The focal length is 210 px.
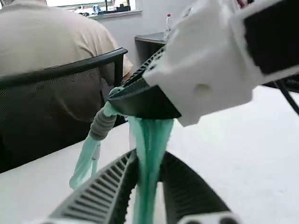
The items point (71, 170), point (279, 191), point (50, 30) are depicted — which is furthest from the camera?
point (50, 30)

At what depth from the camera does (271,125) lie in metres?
0.447

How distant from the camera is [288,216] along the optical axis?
0.282 m

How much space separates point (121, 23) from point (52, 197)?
2.429 m

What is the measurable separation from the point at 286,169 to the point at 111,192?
1.155ft

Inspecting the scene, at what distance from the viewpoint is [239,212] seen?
303 millimetres

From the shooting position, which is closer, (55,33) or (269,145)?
(269,145)

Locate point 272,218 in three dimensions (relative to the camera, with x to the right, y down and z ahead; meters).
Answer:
(0.164, 0.141, 0.286)

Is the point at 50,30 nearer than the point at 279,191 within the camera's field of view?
No

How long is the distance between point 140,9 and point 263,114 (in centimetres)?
243.6

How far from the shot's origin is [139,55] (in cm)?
275.4

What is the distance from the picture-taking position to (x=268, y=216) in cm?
28.9

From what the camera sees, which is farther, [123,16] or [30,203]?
[123,16]

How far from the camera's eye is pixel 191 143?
455mm

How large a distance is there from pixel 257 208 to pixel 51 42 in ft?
2.123

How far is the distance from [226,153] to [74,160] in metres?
0.322

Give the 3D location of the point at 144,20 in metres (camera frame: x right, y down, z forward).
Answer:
(-0.064, -1.108, 2.618)

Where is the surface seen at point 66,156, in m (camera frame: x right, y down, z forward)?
(-0.191, 0.103, 0.501)

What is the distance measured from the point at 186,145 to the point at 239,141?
0.105m

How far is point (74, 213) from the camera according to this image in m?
0.081

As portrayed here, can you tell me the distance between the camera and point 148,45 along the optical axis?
108.87 inches

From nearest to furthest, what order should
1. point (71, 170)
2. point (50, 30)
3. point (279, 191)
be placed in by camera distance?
point (279, 191)
point (71, 170)
point (50, 30)

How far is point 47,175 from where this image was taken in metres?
0.456
